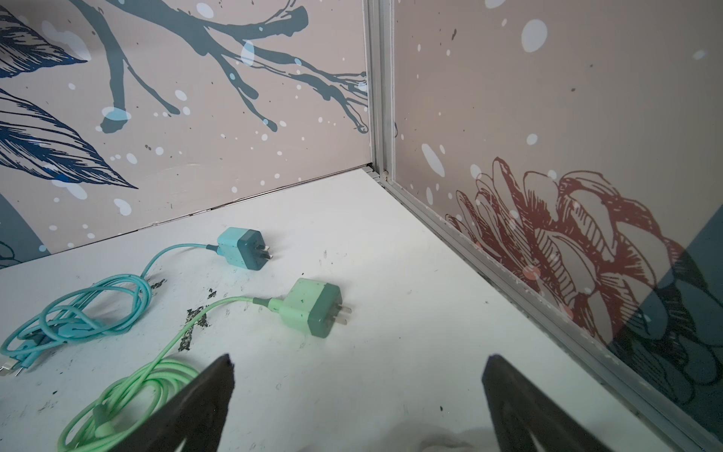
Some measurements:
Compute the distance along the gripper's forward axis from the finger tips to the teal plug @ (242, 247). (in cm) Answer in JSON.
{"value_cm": 17.5}
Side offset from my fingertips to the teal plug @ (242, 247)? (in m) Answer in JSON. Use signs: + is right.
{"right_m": -0.131}
